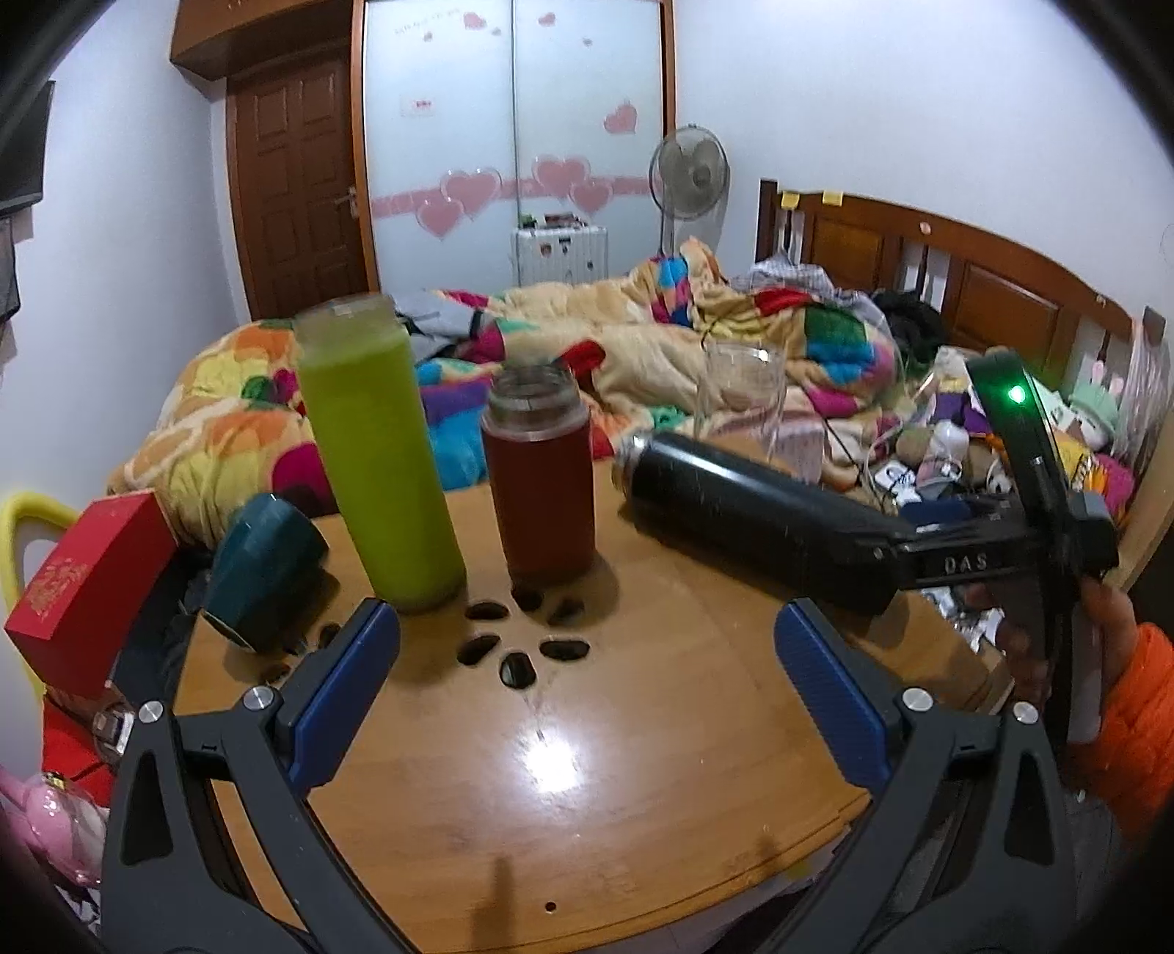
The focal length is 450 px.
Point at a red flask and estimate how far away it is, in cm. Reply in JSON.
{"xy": [544, 485], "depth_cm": 23.7}
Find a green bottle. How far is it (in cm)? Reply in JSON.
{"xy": [375, 456], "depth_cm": 20.4}
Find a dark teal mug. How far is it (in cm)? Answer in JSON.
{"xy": [265, 566], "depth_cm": 21.7}
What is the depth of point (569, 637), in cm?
24.6
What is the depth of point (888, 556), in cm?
16.6
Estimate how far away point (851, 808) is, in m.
0.143
